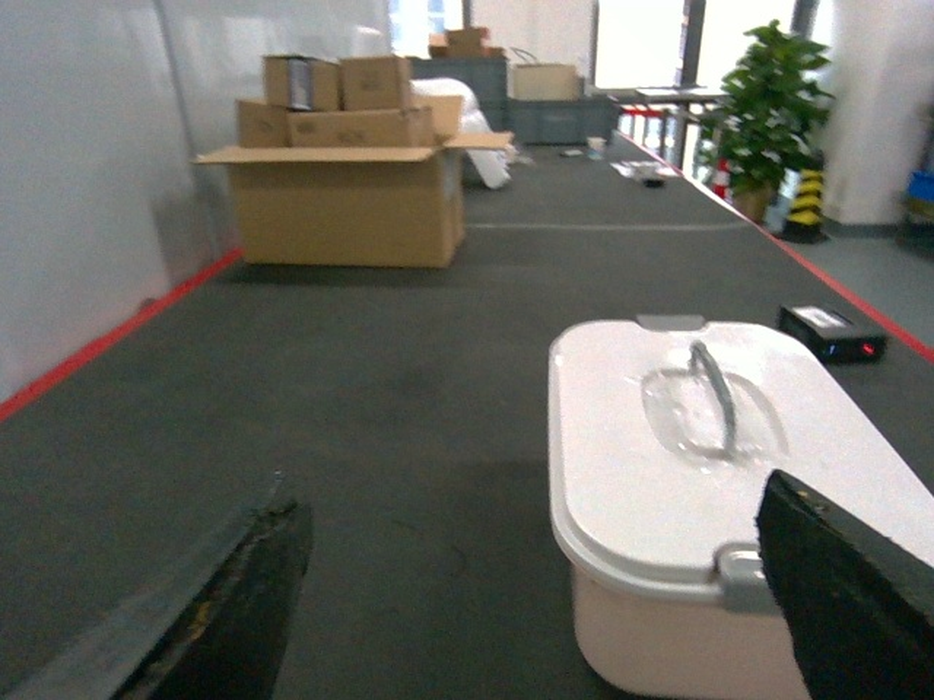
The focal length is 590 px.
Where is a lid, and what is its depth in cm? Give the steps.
Pixel: (653, 495)
Edge pixels: (550, 460), (901, 460)
Size in pixels = 901 - 550 = 351 px
True size ≈ 23.4 cm
Depth = focal length · true size / size in pixels = 590 · 23.4 / 351 = 39.3 cm
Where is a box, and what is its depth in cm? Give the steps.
Pixel: (377, 83)
Edge pixels: (342, 84), (409, 81)
Size in pixels = √((409 - 342)² + (84 - 81)²) = 67 px
True size ≈ 13.7 cm
Depth = focal length · true size / size in pixels = 590 · 13.7 / 67 = 120.6 cm
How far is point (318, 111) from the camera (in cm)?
120.5
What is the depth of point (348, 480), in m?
0.632
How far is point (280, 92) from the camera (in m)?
1.179
